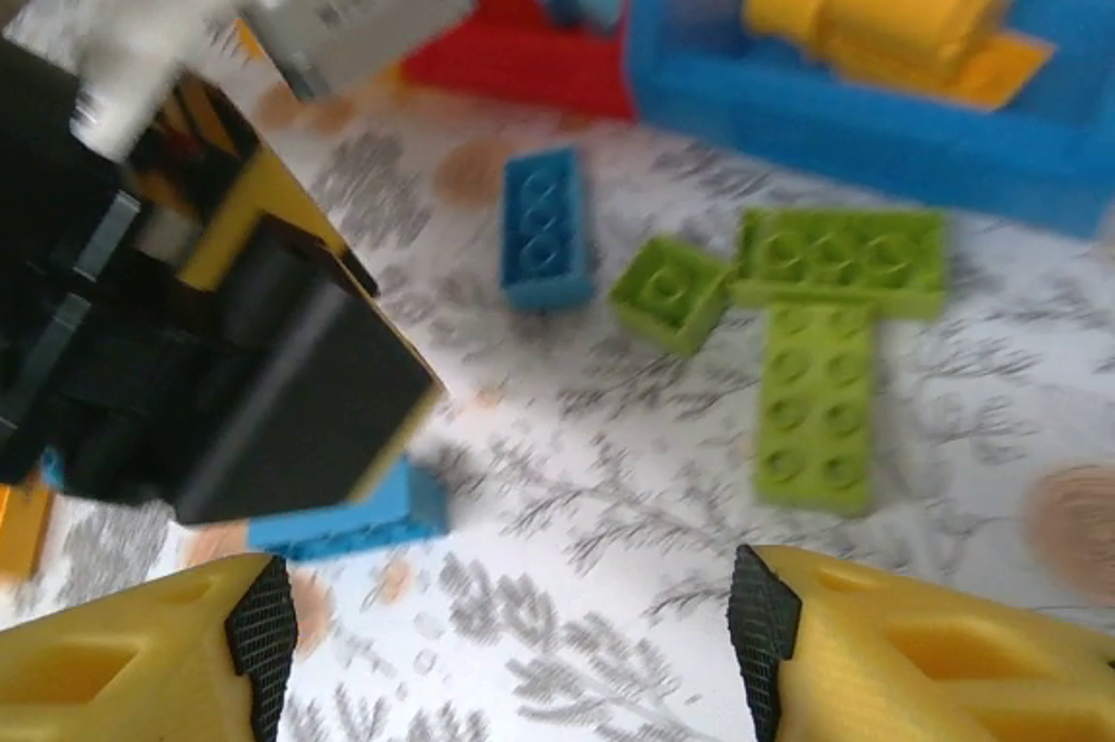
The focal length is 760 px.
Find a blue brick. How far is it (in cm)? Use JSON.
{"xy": [545, 250], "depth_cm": 29.3}
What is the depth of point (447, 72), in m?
0.339
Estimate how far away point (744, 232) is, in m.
0.263
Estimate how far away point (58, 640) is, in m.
0.069
